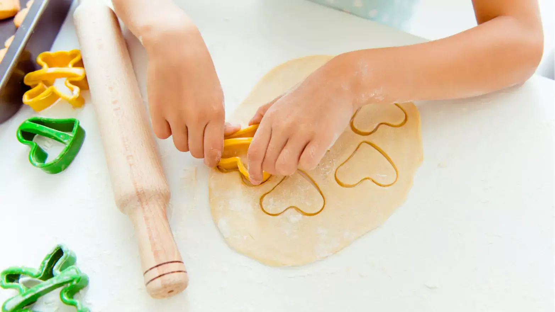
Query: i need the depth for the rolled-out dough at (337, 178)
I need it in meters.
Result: 0.420 meters
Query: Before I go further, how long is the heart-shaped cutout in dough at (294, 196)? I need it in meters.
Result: 0.053 meters
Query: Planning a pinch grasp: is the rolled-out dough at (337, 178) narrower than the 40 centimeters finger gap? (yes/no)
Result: yes
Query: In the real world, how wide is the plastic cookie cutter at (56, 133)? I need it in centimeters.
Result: 5.9 centimeters
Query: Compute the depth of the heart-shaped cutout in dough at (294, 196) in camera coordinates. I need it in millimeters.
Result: 413 millimeters
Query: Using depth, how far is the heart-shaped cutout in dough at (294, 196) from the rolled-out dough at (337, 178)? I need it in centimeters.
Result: 4.0 centimeters
